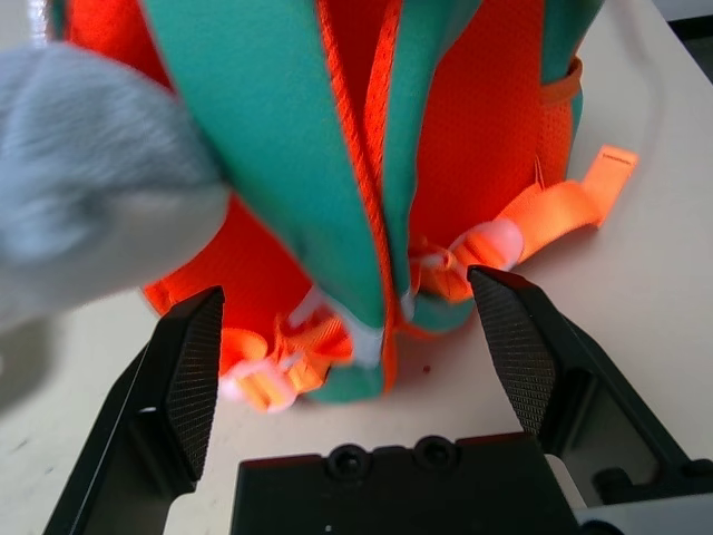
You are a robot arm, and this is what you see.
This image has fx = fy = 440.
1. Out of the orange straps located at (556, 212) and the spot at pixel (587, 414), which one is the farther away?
The orange straps located at (556, 212) lies farther out.
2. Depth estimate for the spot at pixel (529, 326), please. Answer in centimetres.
Depth: 10.1 cm.
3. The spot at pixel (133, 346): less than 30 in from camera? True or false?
true
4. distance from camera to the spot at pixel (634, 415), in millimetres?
Its depth is about 76 mm.
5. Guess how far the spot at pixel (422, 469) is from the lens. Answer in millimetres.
It's about 67 mm away.
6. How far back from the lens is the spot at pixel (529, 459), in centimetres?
Approximately 6.8 cm.
